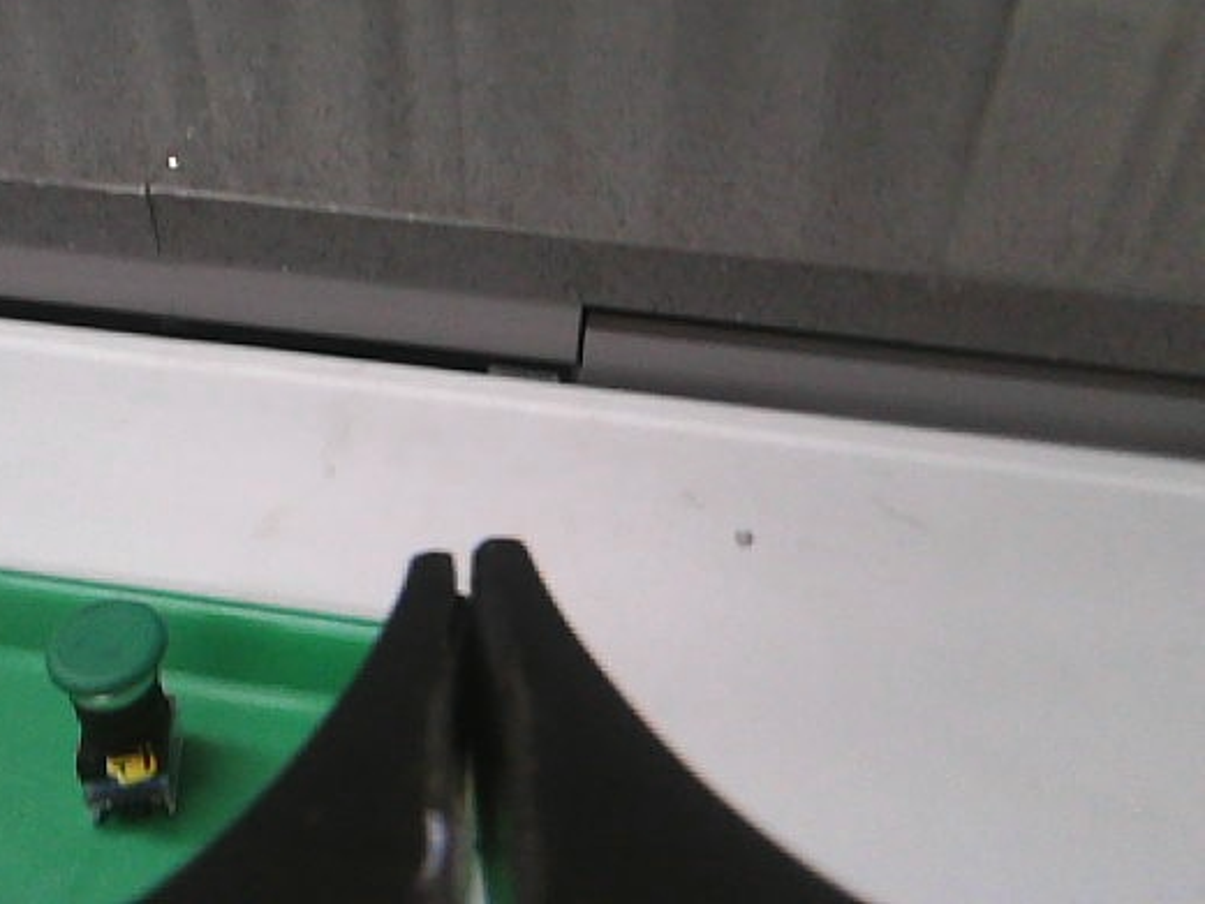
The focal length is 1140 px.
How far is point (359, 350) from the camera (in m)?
0.64
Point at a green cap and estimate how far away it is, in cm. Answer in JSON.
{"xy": [107, 650], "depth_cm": 37.5}
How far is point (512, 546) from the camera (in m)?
0.11
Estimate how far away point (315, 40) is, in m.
0.72
